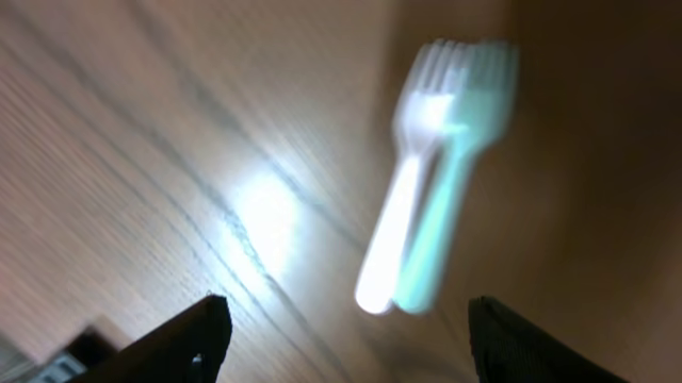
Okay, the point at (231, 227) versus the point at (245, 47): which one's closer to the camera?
point at (245, 47)
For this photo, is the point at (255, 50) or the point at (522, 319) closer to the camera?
point at (522, 319)
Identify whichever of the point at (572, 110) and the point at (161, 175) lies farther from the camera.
point at (161, 175)
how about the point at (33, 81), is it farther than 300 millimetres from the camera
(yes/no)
No
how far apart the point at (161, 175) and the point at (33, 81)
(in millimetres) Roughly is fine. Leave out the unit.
89
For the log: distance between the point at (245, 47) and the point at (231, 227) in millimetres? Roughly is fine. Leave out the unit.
107
